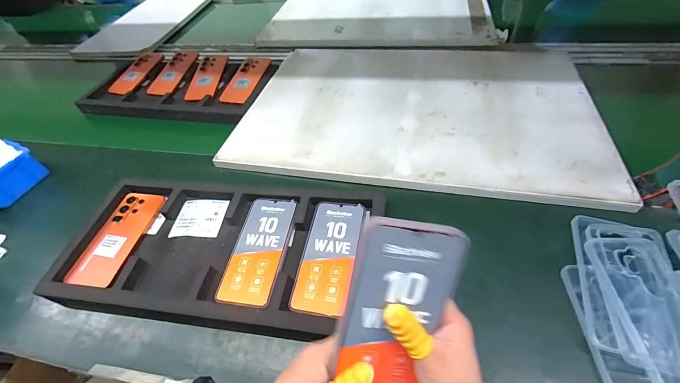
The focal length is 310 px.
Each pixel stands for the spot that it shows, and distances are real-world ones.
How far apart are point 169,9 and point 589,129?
1591mm

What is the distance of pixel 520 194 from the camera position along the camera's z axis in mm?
471

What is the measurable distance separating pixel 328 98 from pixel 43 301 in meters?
0.60

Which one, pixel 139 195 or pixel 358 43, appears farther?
pixel 358 43

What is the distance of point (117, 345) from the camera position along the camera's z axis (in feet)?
1.35

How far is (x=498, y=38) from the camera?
816 millimetres

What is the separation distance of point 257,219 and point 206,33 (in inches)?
39.71

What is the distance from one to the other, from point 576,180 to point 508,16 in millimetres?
925

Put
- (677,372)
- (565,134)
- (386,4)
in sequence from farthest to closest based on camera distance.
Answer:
(386,4), (565,134), (677,372)

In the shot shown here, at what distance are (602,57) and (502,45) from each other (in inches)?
8.71

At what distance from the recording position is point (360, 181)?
20.52 inches

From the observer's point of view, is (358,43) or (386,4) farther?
(386,4)

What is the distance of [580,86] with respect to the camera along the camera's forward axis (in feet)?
2.03

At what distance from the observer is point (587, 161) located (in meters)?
0.49

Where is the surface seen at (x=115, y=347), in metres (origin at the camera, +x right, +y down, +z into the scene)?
(-0.297, 0.207, 0.410)

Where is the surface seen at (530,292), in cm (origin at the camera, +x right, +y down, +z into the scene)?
(24.4, 12.9, 39.6)

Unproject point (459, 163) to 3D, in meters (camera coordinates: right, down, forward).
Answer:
(0.202, -0.048, 0.523)

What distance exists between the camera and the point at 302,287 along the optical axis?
1.356 ft

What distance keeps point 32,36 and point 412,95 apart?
1955 mm

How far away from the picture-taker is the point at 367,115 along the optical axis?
632 mm

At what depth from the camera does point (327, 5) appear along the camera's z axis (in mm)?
1077

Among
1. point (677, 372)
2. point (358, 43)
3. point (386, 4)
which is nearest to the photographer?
point (677, 372)
